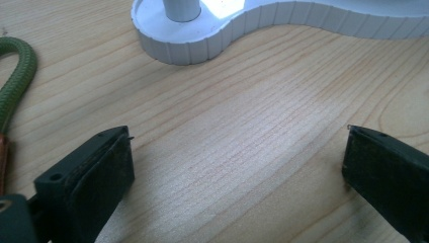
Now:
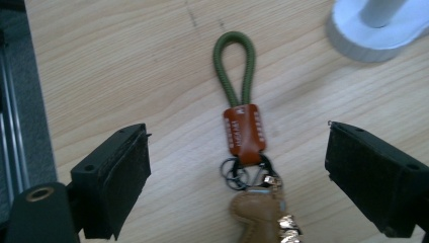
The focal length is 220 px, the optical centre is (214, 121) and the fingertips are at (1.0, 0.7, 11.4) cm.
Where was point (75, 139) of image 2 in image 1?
out of view
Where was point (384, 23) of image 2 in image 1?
[195, 16]
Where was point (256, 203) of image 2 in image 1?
out of view
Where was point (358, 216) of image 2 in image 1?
out of view
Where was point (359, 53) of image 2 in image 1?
[165, 52]
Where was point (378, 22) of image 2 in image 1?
[186, 15]
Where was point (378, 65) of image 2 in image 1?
[196, 67]
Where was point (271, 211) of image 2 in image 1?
out of view
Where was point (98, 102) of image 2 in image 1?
out of view
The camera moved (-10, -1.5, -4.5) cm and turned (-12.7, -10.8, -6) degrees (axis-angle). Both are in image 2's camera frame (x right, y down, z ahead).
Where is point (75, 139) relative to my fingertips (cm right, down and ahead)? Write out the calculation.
In image 1: out of view, so can't triangulate
Depth ≈ 17.5 cm
Right of the camera = (x - centre x) · depth / focal length = (75 - 214) · 17.5 / 220 = -11.1 cm
Down from the camera = (y - centre y) · depth / focal length = (139 - 121) · 17.5 / 220 = 1.4 cm
Offset = (right, down, depth) - fingertips = (-11.1, 1.4, 17.5) - (1.0, 0.7, 11.4) = (-12.1, 0.7, 6.1) cm
Would closing now pinch that exact spot? no
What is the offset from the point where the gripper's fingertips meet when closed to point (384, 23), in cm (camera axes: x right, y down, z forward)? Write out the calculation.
In image 1: (195, 16)
Lens distortion: small
With the camera's turn undone = (195, 16) rotated by (12.7, 10.8, 6) degrees = (253, -53)
Shift in x = 253 - 384 = -131 px
Pixels from centre = 253 - 214 = 39 px
Depth = (focal length · move right - pixels from centre · move ahead) / shift = (220 · (-10) - 39 · (-4.5)) / (-131) = (-2200 - (-175.5)) / (-131) = -2024.5 / (-131) = 15.5 cm
Right of the camera = (x - centre x) · depth / focal length = (384 - 214) · 15.5 / 220 = 12.0 cm
Down from the camera = (y - centre y) · depth / focal length = (23 - 121) · 15.5 / 220 = -6.9 cm
Offset = (right, down, depth) - fingertips = (12.0, -6.9, 15.5) - (1.0, 0.7, 11.4) = (11.0, -7.6, 4.1) cm
Would closing now pinch that exact spot? no
